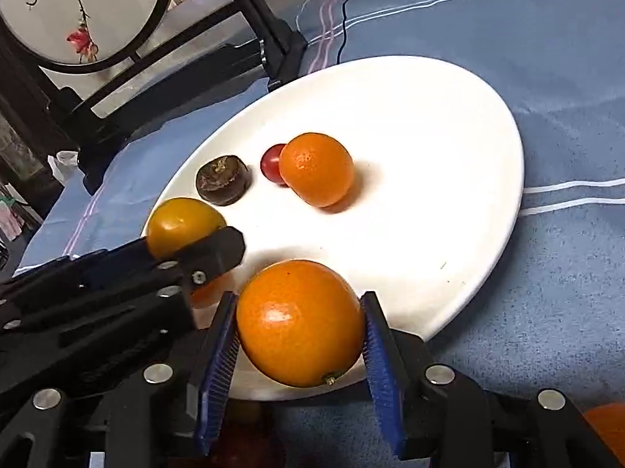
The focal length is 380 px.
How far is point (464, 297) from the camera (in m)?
0.127
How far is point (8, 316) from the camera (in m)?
0.093
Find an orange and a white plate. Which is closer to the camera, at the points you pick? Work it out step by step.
Orange: pixel (299, 319), depth ≈ 9.8 cm
White plate: pixel (430, 137), depth ≈ 22.7 cm
Comparison: 9.8 < 22.7
Closer to the camera: orange
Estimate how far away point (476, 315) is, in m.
0.152
